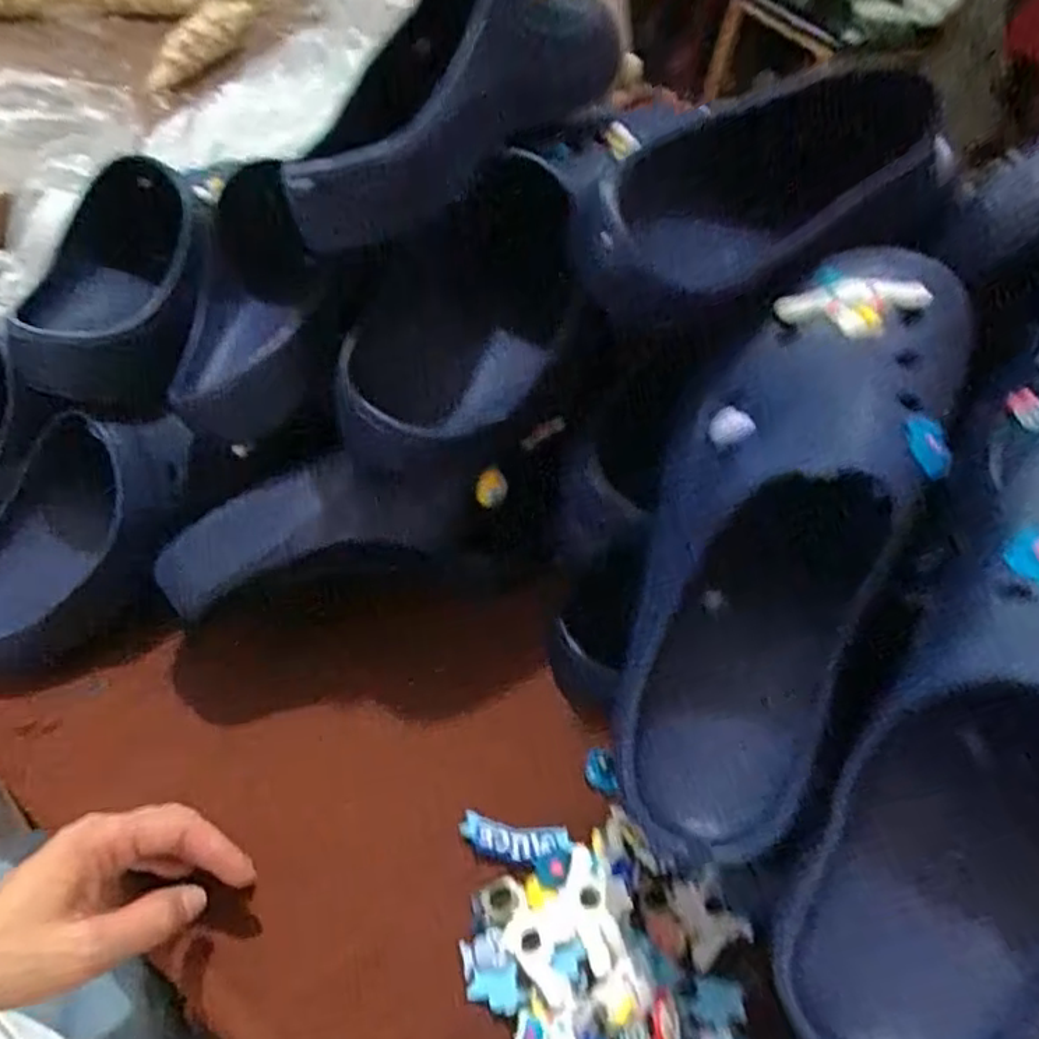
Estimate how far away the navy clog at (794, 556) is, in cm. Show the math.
Endpoints: (916, 250), (661, 857)
True size ≈ 29.2 cm
Size in the image = √((916 - 661)² + (857 - 250)²) = 658 px
Focal length ≈ 780 px
Distance from the camera = focal length · true size / size in the image = 780 · 29.2 / 658 = 34.6 cm
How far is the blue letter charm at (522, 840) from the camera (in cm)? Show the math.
Endpoints: (458, 827), (572, 848)
True size ≈ 6.5 cm
Size in the image = √((572 - 458)² + (848 - 827)²) = 116 px
Distance from the camera = focal length · true size / size in the image = 780 · 6.5 / 116 = 43.7 cm
